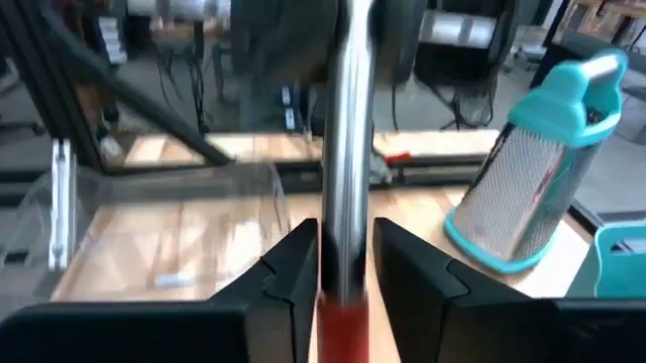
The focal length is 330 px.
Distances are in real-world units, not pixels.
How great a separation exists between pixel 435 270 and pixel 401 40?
61 mm

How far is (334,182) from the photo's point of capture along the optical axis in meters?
0.095

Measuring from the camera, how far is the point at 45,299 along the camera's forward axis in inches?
14.15

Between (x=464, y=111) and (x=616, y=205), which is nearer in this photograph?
(x=616, y=205)

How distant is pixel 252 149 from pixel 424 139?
1.152 ft

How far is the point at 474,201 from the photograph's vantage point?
0.418 metres

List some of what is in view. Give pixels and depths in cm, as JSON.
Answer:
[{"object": "red handle", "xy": [342, 323], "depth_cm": 9.7}]

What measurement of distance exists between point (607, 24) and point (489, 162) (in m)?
3.861

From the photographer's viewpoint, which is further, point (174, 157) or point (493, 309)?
point (174, 157)

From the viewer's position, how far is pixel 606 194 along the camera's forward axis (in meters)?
2.008

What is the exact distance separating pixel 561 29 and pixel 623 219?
99.07 inches

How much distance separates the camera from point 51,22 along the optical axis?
343 mm

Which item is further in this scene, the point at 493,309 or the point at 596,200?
the point at 596,200

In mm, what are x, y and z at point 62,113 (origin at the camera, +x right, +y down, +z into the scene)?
(-315, -81, 394)

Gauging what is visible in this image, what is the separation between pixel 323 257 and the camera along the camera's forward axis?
0.097 m

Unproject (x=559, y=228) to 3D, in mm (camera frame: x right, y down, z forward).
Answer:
(367, 75, 502)

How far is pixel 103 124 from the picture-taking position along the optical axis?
1.488 feet

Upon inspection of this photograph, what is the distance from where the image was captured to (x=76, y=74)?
0.375 m
